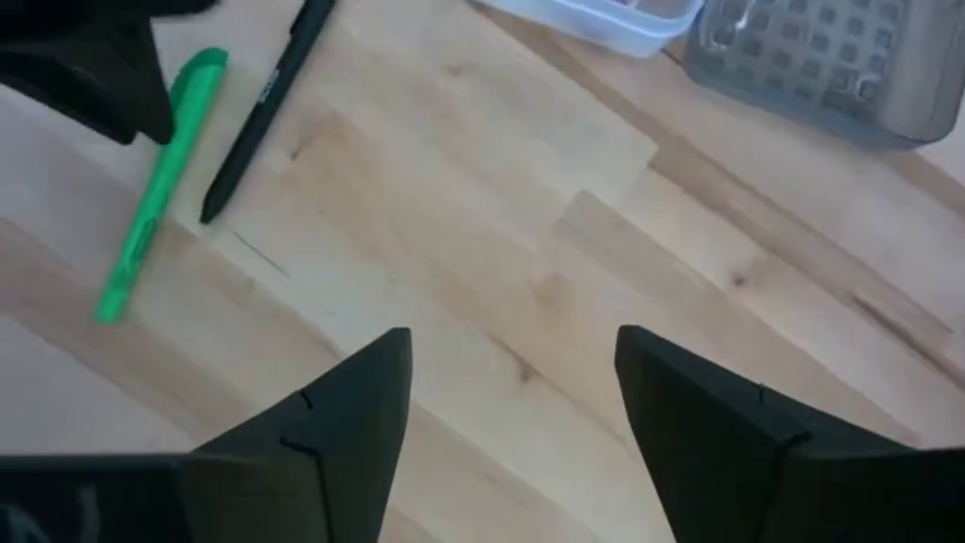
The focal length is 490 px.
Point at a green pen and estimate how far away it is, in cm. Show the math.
Pixel: (196, 85)
Edges: (97, 320), (211, 49)
Size in the image = sqrt((211 - 97)^2 + (320 - 49)^2) = 294 px
Physical size ≈ 14.0 cm
Distance = focal length * physical size / size in the image = 490 * 14.0 / 294 = 23.3 cm
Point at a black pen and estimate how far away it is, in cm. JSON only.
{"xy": [222, 186], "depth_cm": 23.1}
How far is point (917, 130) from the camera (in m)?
0.257
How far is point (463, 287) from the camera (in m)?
0.242
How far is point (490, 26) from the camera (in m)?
0.258
